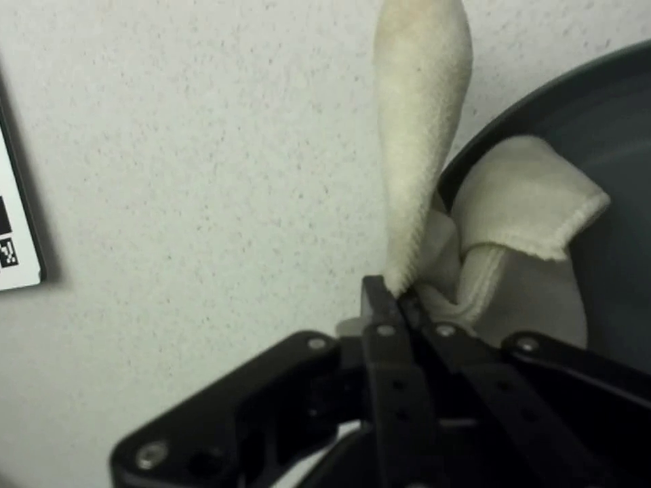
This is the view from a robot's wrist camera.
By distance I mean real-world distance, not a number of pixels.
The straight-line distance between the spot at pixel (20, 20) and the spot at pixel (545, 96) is 37.1 cm.
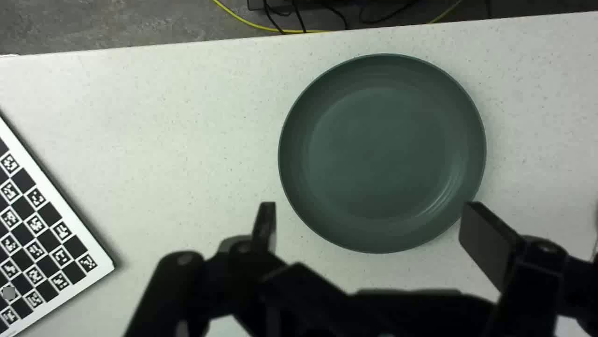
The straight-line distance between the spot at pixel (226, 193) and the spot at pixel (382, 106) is 24.7 cm.
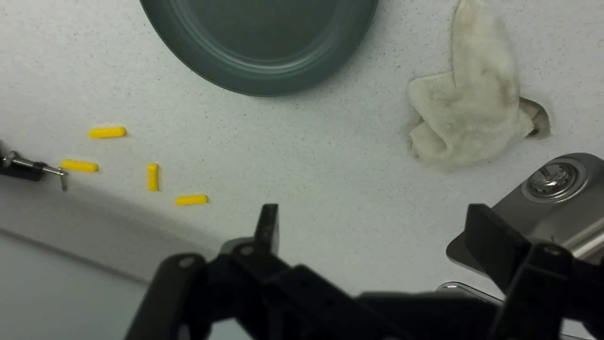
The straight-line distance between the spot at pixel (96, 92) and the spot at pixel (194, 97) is 14.0 cm.
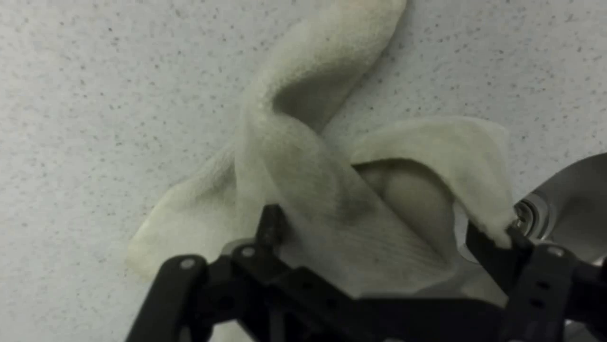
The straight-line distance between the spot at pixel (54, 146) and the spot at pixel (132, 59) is 6.2 cm.
